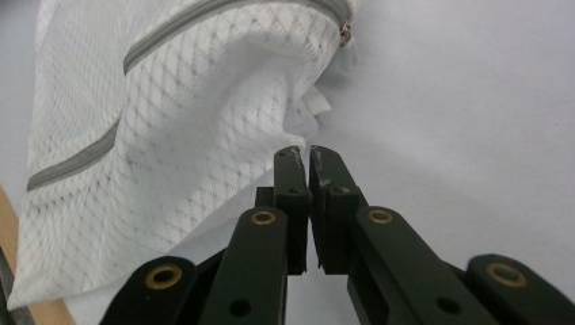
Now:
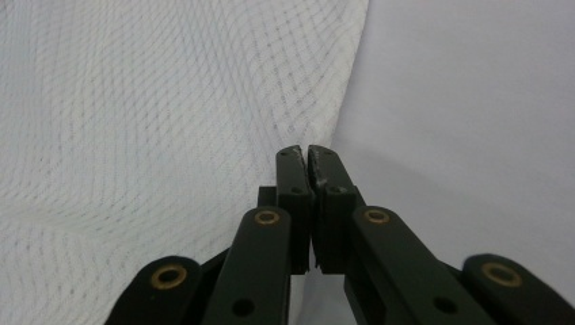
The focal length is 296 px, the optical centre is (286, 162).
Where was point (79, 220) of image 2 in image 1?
out of view
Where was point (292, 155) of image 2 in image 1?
on the gripper
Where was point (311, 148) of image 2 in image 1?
on the gripper
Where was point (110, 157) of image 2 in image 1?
out of view
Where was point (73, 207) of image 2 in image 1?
out of view
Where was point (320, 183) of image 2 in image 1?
on the gripper
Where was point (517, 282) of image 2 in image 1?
on the gripper
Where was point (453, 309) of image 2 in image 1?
on the gripper
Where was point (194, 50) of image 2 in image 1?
out of view
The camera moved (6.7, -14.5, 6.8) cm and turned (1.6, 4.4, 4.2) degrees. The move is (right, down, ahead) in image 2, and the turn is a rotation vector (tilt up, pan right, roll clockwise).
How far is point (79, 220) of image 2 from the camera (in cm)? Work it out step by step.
Same point in image 1: out of view, so can't triangulate
Depth by eye: about 12.7 cm
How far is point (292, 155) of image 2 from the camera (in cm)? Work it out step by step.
Same point in image 1: it moves with the camera, so can't triangulate
Depth by eye: about 9.5 cm
